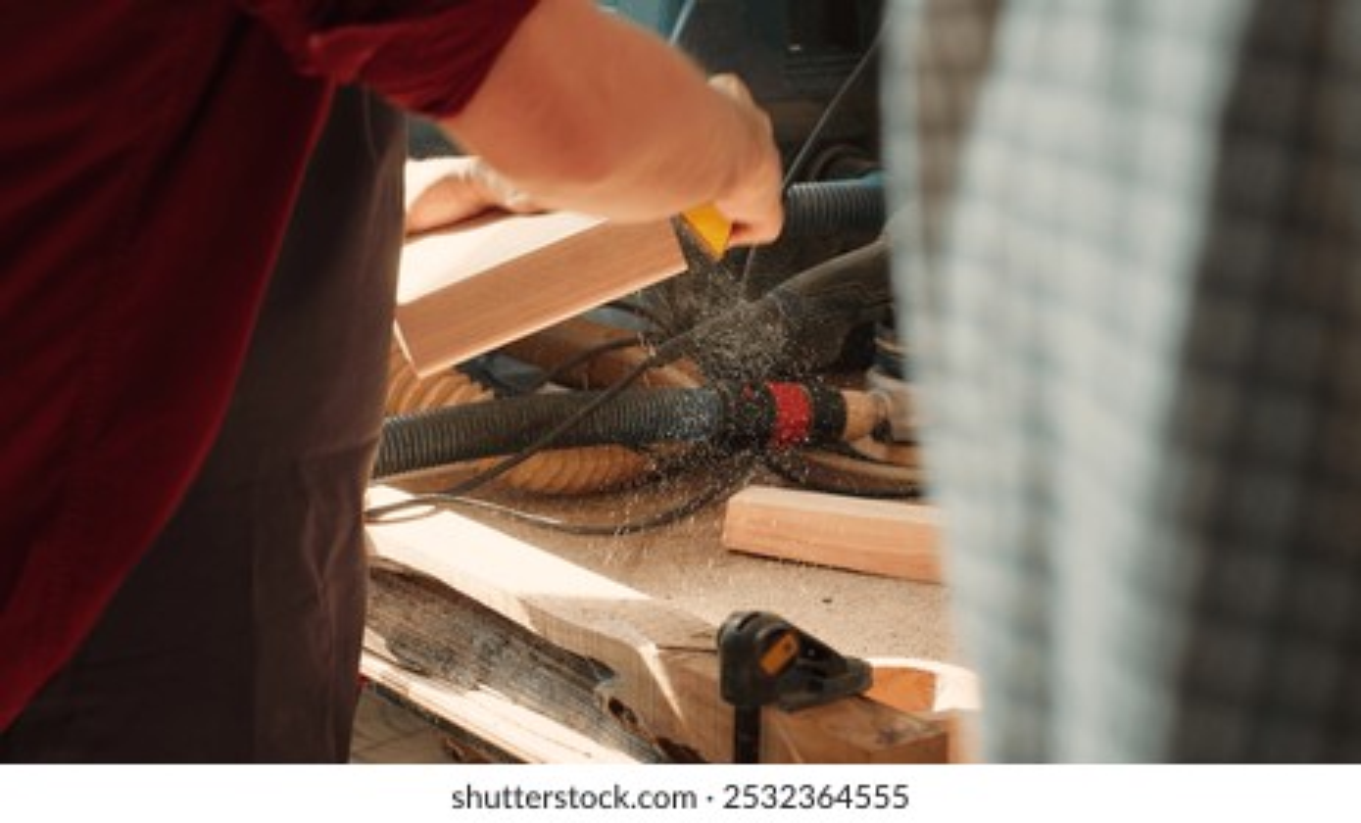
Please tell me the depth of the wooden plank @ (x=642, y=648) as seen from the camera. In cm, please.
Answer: Around 175.9 cm.
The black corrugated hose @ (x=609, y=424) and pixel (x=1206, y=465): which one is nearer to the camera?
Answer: That's pixel (x=1206, y=465).
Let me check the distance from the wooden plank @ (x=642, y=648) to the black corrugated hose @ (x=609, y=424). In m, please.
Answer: approx 0.611 m
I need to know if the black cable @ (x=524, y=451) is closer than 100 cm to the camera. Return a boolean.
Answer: false
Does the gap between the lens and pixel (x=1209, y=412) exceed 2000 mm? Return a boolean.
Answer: false
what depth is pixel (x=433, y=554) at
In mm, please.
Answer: About 1980 mm from the camera.
